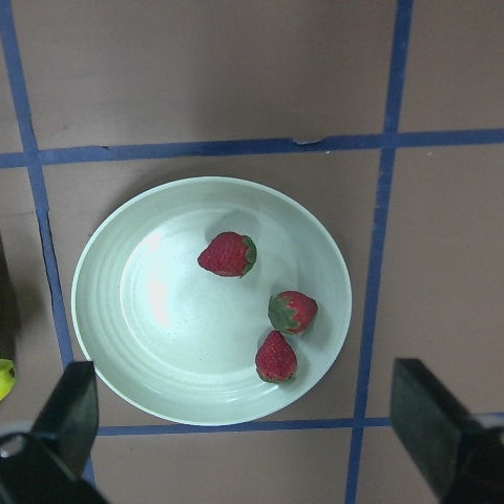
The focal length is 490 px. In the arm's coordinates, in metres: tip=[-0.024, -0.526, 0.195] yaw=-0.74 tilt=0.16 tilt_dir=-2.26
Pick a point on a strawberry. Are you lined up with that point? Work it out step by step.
Strawberry: at (228, 256)
Spot straight below the gripper: (227, 209)
Offset right in the image ≈ 0.000 m
Offset up in the image ≈ -0.023 m
Image right, in the arm's axes = (cos(yaw), sin(yaw)) = (cos(-0.74), sin(-0.74)) = (0.738, -0.674)
Image up, in the arm's axes = (-sin(yaw), cos(yaw)) = (0.674, 0.738)
Move = offset right · image right + offset up · image up = 0.000 · (0.738, -0.674) + (-0.023) · (0.674, 0.738) = (-0.016, -0.017) m
New position = tip + move = (-0.024, -0.526) + (-0.016, -0.017) = (-0.040, -0.543) m
Length of the move = √((-0.016)² + (-0.017)²) = 0.023 m
Lined up (within 0.02 m)? 0.023 ≥ 0.02, so no
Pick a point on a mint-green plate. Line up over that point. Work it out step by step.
Mint-green plate: at (170, 331)
Spot straight below the gripper: (227, 209)
Offset right in the image ≈ -0.044 m
Offset up in the image ≈ -0.097 m
Image right, in the arm's axes = (cos(yaw), sin(yaw)) = (cos(-0.74), sin(-0.74)) = (0.738, -0.674)
Image up, in the arm's axes = (-sin(yaw), cos(yaw)) = (0.674, 0.738)
Move = offset right · image right + offset up · image up = -0.044 · (0.738, -0.674) + (-0.097) · (0.674, 0.738) = (-0.098, -0.042) m
New position = tip + move = (-0.024, -0.526) + (-0.098, -0.042) = (-0.122, -0.568) m
Length of the move = √((-0.098)² + (-0.042)²) = 0.107 m
Already lined up (within 0.02 m)? 0.107 ≥ 0.02, so no
